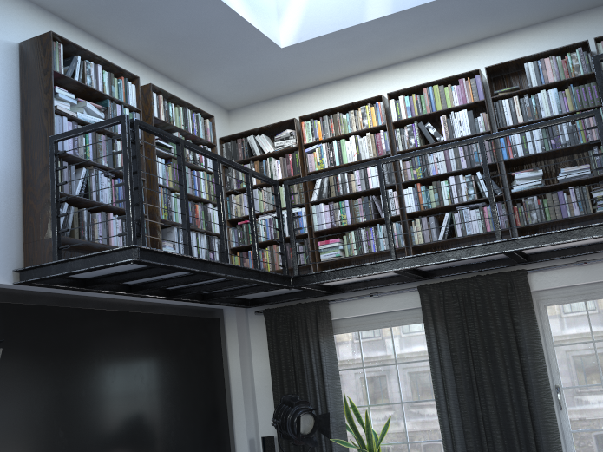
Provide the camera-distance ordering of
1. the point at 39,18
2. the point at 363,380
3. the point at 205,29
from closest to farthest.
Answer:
the point at 39,18
the point at 205,29
the point at 363,380

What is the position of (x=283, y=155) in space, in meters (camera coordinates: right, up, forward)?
(-0.18, 0.70, 7.63)

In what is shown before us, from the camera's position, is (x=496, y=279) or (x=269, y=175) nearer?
(x=496, y=279)

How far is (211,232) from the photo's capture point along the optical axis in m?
6.71

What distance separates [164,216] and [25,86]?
1512 mm

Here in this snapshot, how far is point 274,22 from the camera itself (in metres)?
6.70

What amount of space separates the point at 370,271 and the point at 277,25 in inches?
91.8

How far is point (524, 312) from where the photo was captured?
6.51 metres

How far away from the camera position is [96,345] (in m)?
5.66

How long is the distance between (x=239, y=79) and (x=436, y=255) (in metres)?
2.65

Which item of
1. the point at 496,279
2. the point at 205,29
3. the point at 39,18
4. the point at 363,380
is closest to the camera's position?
the point at 39,18

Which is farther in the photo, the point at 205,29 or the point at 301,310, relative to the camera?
the point at 301,310

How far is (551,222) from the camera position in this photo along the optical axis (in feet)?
20.9

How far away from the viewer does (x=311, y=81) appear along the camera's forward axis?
758 centimetres

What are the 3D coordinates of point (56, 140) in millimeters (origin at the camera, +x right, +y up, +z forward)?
(-1588, 550, 4895)

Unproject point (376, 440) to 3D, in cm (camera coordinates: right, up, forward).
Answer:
(66, -190, 700)

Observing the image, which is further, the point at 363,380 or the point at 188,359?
the point at 363,380

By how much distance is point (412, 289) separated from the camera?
6959 mm

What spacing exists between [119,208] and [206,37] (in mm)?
1767

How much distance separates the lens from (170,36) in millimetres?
6257

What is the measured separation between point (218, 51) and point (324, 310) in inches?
101

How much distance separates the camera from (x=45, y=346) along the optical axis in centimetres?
517

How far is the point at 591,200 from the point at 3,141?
15.0 ft
